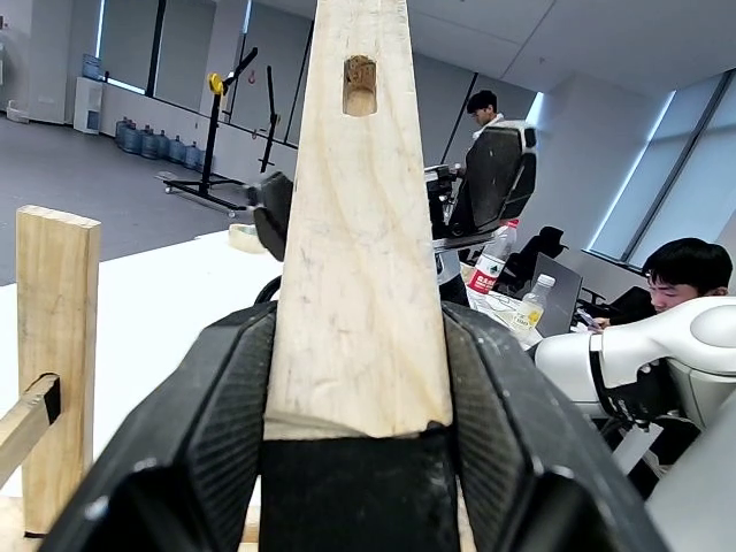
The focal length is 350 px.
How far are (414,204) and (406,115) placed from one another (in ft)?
0.103

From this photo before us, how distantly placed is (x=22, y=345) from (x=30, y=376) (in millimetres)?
18

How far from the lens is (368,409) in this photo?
0.240 feet

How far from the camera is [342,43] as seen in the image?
11.4 cm

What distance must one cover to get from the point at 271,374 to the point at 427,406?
3.5 centimetres

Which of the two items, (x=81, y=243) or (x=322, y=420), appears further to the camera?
(x=81, y=243)

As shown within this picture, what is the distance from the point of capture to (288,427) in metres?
0.073

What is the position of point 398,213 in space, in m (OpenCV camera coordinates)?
(0.008, -0.022, 0.094)

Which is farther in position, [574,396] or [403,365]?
[574,396]

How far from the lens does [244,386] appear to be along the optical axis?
2.63 inches

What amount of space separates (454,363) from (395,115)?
0.077 meters

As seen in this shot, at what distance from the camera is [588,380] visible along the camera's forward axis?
0.290m

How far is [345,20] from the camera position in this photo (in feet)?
0.389

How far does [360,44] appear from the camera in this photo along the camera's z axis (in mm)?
114

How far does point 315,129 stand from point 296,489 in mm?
95

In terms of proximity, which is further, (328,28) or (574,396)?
(574,396)

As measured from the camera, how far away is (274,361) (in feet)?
0.258

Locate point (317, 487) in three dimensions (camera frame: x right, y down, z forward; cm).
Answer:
(-1.0, 3.9, 7.0)

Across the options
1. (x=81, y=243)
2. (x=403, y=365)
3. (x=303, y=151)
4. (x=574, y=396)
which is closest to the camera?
(x=403, y=365)

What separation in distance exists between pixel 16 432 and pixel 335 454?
0.633ft

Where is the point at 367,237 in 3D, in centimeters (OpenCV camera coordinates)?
(0.0, -1.5, 9.1)

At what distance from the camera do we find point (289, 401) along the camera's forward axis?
0.075 metres

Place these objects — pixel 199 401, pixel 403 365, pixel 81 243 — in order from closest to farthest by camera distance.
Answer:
1. pixel 199 401
2. pixel 403 365
3. pixel 81 243
